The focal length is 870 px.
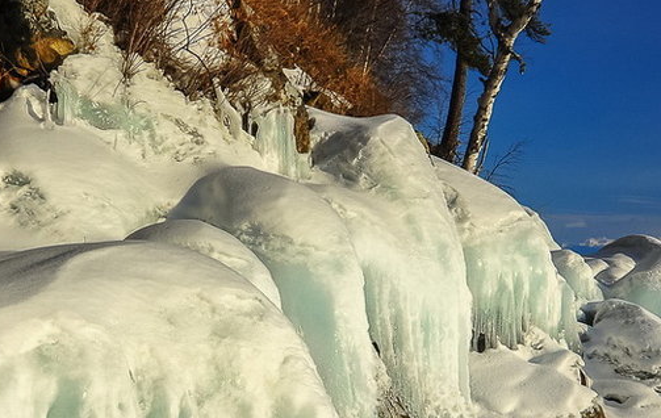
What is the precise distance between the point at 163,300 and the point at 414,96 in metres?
18.5

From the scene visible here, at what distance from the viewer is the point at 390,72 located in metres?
18.8

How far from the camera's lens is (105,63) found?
565cm

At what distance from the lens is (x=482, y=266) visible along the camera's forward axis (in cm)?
688

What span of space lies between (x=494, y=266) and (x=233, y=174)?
2.63 meters

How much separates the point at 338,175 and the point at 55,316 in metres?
4.08

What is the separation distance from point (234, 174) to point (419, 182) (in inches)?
61.1

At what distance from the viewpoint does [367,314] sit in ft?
17.6

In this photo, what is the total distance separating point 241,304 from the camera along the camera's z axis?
2.79 metres

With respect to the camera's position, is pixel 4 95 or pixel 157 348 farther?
pixel 4 95

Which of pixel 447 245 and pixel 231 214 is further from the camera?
pixel 447 245

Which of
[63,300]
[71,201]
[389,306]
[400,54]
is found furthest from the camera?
[400,54]

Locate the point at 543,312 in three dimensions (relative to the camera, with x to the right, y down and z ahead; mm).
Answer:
(1729, 851, 7146)

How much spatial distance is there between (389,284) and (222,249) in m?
1.76

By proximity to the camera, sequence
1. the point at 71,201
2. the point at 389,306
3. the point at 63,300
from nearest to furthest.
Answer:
the point at 63,300
the point at 71,201
the point at 389,306

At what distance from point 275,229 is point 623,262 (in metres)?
7.69

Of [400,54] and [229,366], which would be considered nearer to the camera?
[229,366]

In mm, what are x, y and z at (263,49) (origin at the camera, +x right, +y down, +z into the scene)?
(-526, -1220, 6893)

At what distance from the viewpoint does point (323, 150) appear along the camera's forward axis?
657 centimetres

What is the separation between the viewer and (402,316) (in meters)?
5.51

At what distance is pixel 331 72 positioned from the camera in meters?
9.92

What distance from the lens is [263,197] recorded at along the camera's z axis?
4.85 m

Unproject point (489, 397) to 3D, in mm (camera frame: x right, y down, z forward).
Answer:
(1149, 1371, 6275)
